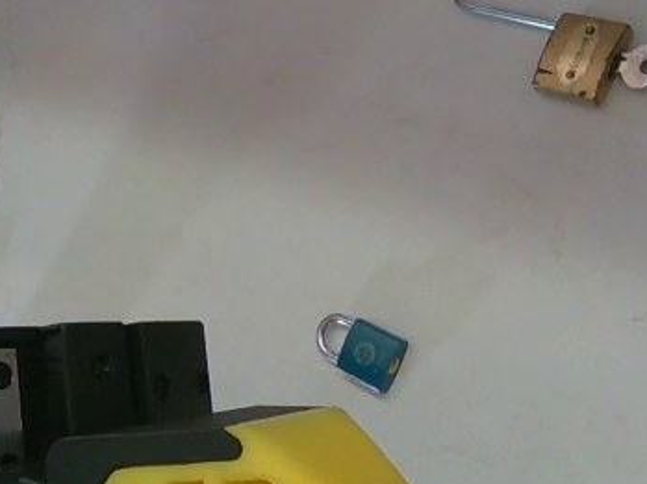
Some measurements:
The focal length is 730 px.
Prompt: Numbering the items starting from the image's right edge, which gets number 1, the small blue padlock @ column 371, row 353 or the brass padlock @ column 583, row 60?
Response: the brass padlock

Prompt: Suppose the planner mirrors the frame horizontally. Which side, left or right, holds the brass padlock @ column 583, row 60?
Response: left

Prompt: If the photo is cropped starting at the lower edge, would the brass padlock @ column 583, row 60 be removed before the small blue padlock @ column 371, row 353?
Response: no

